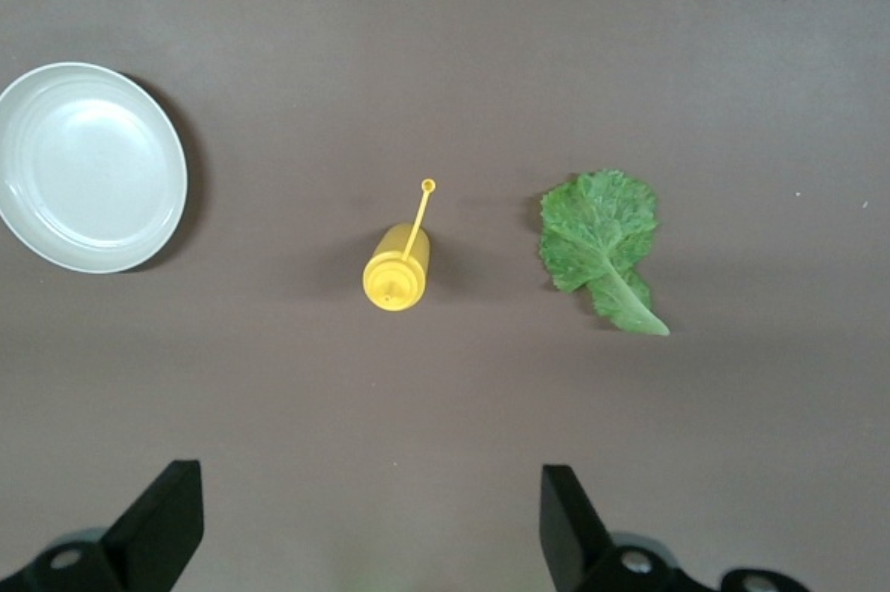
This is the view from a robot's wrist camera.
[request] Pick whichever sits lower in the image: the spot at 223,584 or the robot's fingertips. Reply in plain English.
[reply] In the image, the spot at 223,584 appears lower than the robot's fingertips.
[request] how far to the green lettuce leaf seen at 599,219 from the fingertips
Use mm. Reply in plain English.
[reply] From the end effector fingertips to the green lettuce leaf seen at 599,219 it is 432 mm.
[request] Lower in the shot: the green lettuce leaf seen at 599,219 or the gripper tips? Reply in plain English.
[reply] In the shot, the gripper tips appear lower than the green lettuce leaf seen at 599,219.
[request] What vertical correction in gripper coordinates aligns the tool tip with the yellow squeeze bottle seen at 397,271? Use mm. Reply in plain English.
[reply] The TCP, moving up or down in the gripper frame to center on the yellow squeeze bottle seen at 397,271, needs to go 26 mm up.
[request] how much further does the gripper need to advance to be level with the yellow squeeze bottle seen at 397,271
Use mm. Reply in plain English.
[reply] Along where the gripper points, the separation between its tips and the yellow squeeze bottle seen at 397,271 is 267 mm.
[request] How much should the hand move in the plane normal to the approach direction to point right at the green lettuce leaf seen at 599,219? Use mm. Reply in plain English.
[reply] The alignment correction needed for the green lettuce leaf seen at 599,219 in the tool frame is 186 mm right and 61 mm up.
